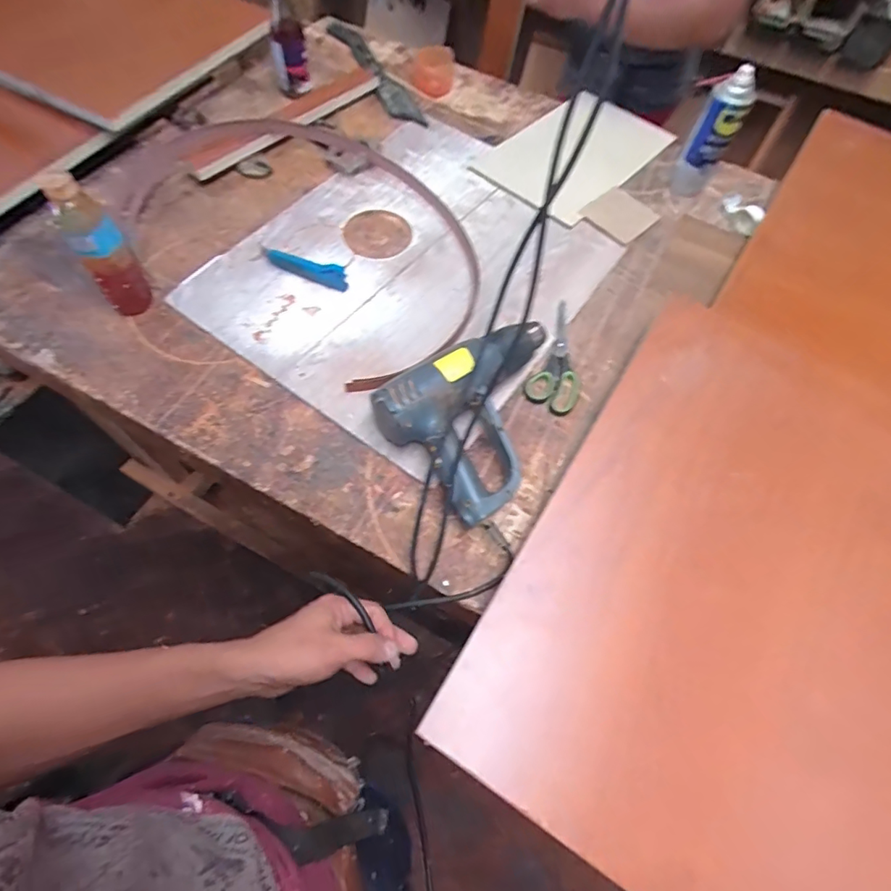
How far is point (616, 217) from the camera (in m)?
0.832
